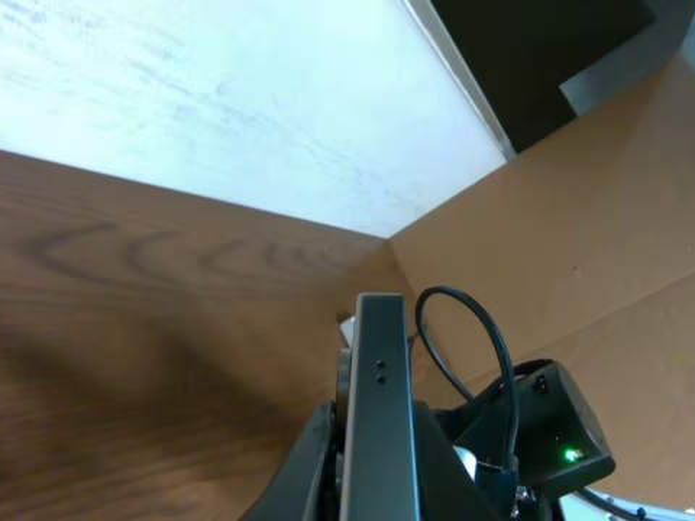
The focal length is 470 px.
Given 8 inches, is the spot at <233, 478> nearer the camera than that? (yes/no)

No.

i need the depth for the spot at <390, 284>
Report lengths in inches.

~43.0 inches.

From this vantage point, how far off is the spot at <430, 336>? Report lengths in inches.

~45.4 inches.

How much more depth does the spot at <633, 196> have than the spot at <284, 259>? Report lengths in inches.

~6.9 inches.

